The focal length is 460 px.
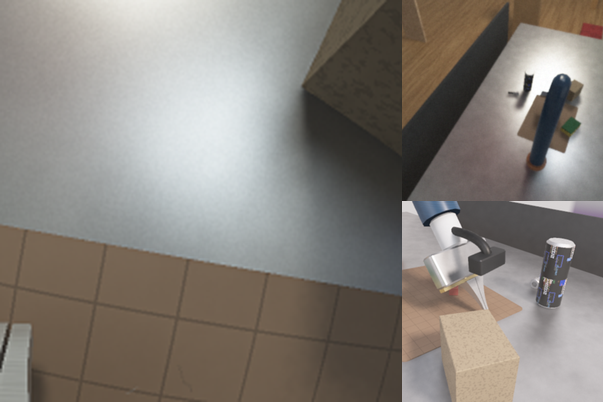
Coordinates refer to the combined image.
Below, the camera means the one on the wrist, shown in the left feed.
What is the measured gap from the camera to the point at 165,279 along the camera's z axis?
0.103m

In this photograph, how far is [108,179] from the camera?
105 millimetres

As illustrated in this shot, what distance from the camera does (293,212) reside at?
0.111 meters

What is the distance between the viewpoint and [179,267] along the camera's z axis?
0.341ft

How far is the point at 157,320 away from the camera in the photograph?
0.102 meters

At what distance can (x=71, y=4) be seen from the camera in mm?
108

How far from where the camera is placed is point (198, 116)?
110 mm
